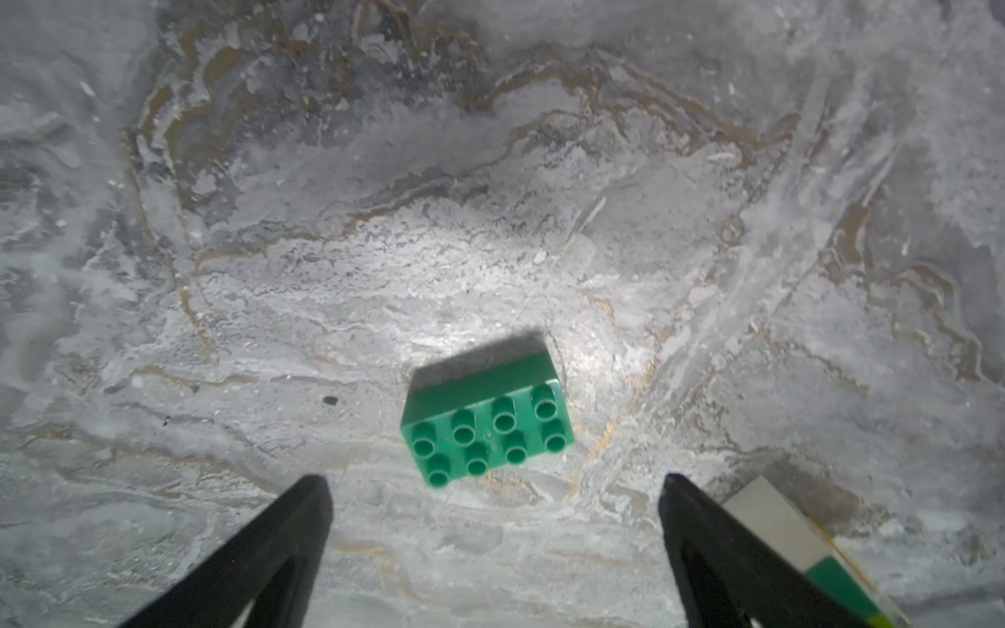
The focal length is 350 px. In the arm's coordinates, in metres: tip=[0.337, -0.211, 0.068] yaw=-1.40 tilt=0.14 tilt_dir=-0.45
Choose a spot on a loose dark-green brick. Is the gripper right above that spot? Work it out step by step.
Loose dark-green brick: pixel (488, 425)
Spot straight below the gripper: (486, 400)
Error right in the image ≈ 0.000 m
Error up in the image ≈ -0.011 m
Image right, in the arm's axes = (cos(yaw), sin(yaw)) = (cos(-1.40), sin(-1.40)) = (0.170, -0.985)
Image up, in the arm's axes = (-sin(yaw), cos(yaw)) = (0.985, 0.170)
Move = error right * image right + error up * image up = 0.000 * (0.170, -0.985) + (-0.011) * (0.985, 0.170) = (-0.011, -0.002) m
Goal = tip + move = (0.337, -0.211) + (-0.011, -0.002) = (0.326, -0.213) m
Length of the move = sqrt((-0.011)^2 + (-0.002)^2) = 0.011 m
Lined up (within 0.02 m)? 0.011 < 0.02, so yes
